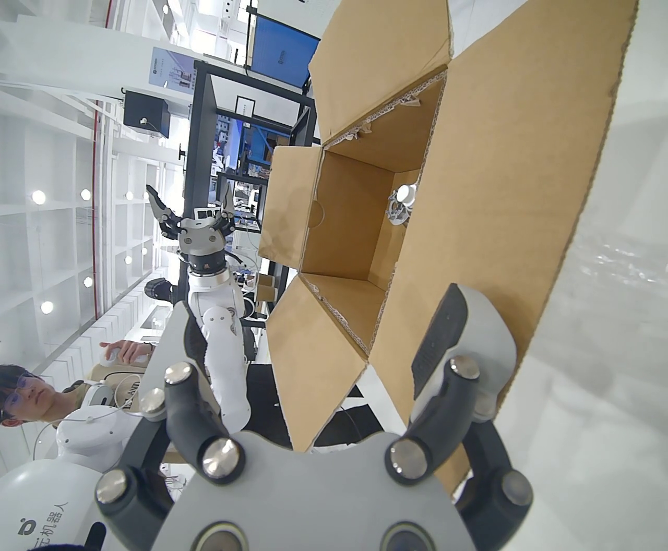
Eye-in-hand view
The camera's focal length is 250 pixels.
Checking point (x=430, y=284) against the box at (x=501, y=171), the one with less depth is the box at (x=501, y=171).
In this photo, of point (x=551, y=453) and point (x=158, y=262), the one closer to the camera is point (x=551, y=453).
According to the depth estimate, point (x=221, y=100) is 2931 mm from the camera.
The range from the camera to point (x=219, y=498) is 50 mm.
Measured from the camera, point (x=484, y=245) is 133 mm away.
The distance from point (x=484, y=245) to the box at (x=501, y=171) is 40 mm.
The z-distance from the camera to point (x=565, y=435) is 201 mm.
